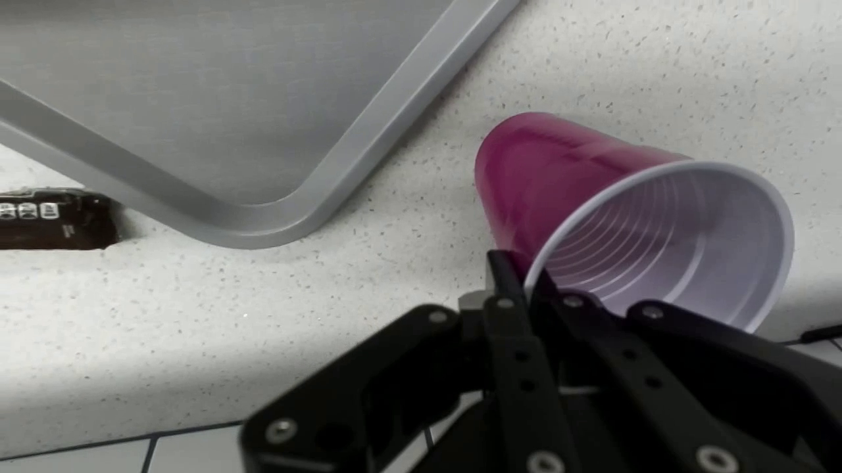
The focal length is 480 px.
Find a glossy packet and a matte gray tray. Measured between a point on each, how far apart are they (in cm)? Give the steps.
Glossy packet: pixel (56, 230), depth ≈ 23.9 cm
Matte gray tray: pixel (223, 118), depth ≈ 24.4 cm
Offset in the image plane ≈ 9.9 cm
Depth offset = 24.4 − 23.9 = 0.5 cm
Distance = √(offset in the image plane² + depth offset²) = √(9.9² + 0.5²) = 9.9 cm
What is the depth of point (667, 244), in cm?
19.4
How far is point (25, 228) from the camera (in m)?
0.234
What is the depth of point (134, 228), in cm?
27.1
